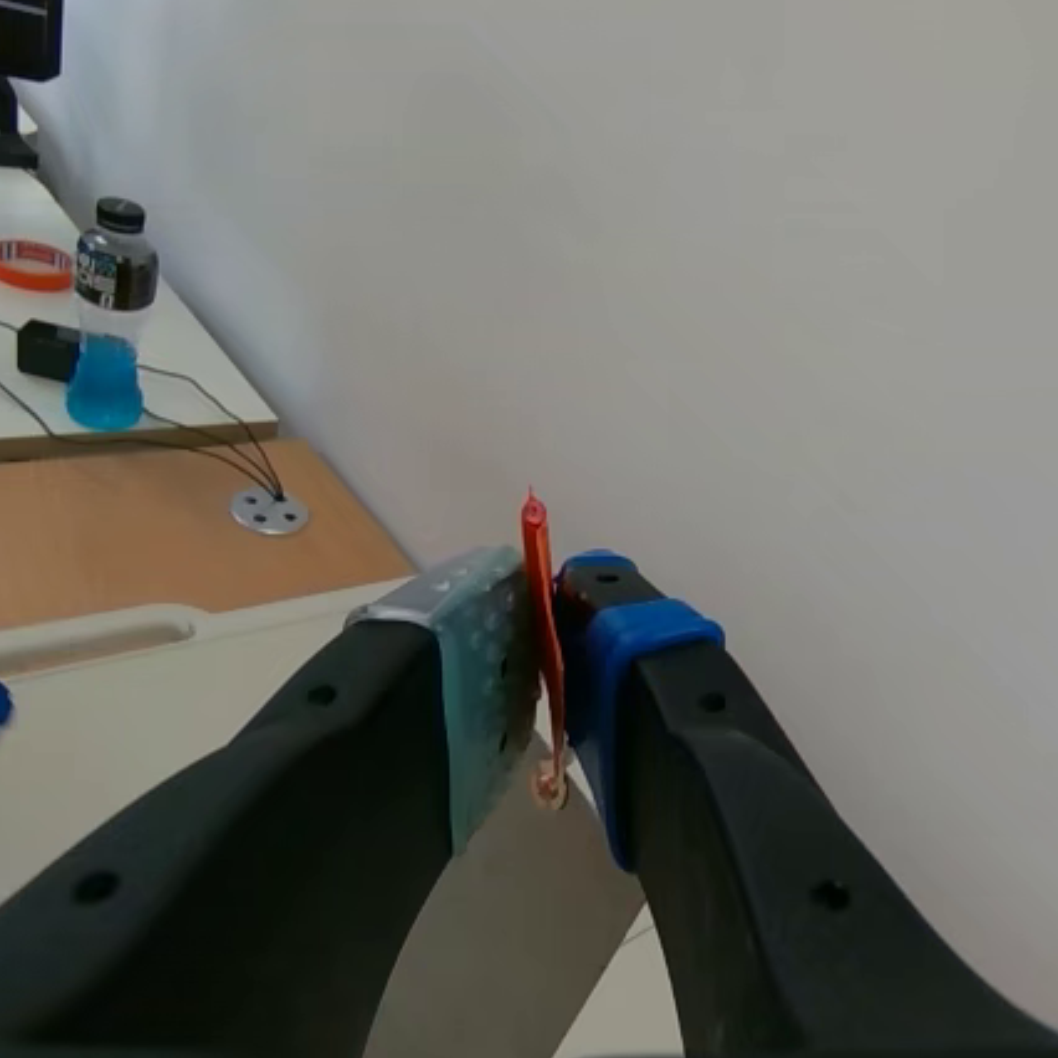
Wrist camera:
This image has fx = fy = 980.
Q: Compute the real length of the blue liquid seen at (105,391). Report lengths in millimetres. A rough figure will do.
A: 91
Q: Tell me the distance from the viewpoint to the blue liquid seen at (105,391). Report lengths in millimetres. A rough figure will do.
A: 959
